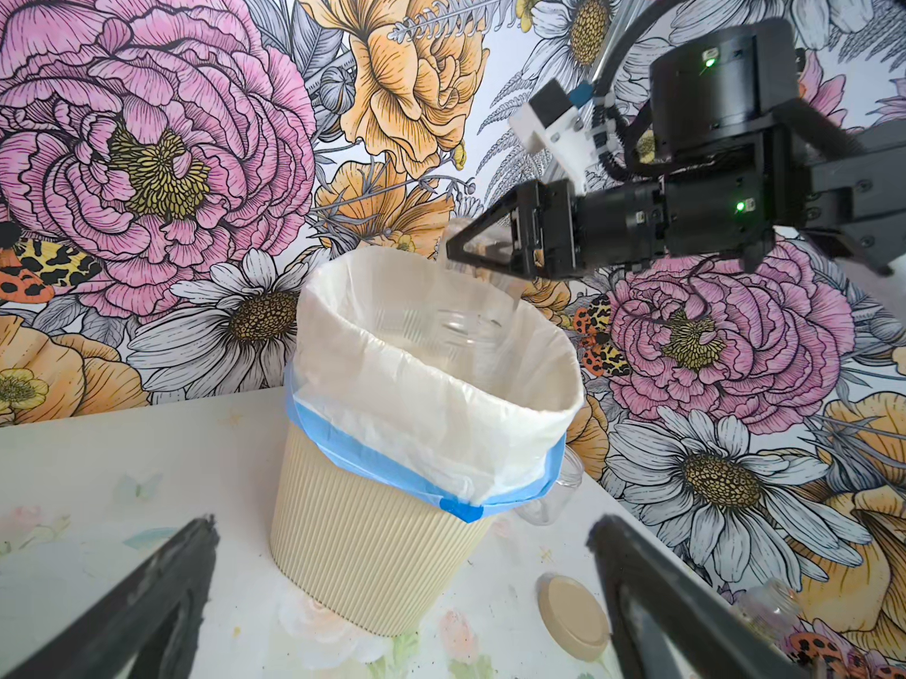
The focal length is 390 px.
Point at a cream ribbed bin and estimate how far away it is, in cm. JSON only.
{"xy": [373, 550], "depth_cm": 34.3}
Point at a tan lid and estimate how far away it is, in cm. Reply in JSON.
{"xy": [573, 615], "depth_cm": 47.3}
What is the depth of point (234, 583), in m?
0.384
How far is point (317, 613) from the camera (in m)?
0.388
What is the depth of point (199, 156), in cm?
43.1
